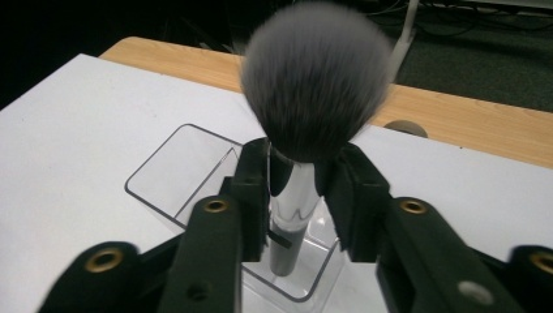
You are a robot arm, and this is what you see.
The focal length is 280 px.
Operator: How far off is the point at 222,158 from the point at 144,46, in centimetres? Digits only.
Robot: 45.0
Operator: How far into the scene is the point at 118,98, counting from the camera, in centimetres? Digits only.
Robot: 40.3
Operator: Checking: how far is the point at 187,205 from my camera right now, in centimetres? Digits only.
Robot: 21.4
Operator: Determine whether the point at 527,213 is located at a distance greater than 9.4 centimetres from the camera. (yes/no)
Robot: yes
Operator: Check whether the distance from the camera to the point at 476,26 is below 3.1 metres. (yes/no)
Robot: yes
